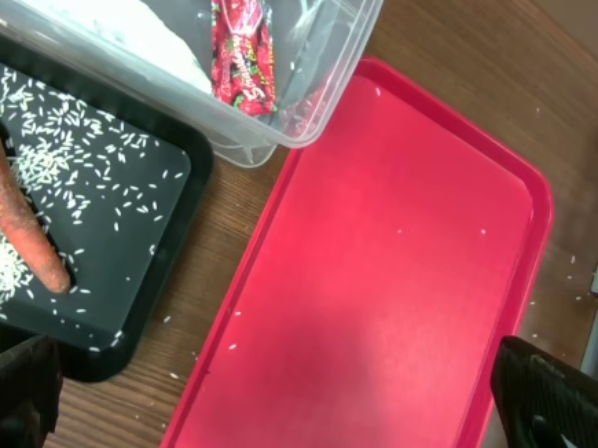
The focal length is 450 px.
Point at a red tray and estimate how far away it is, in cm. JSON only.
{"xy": [375, 301], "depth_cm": 41.2}
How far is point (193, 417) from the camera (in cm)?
35.1
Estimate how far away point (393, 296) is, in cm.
41.9
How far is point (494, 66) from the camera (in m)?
0.47
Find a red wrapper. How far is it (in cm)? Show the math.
Position in the image: (244, 81)
Edge pixels: (211, 34), (269, 33)
Size in the image = √((269 - 211)² + (34 - 33)²) = 58 px
True size ≈ 4.7 cm
Depth = focal length × true size / size in the image = 450 × 4.7 / 58 = 36.5 cm
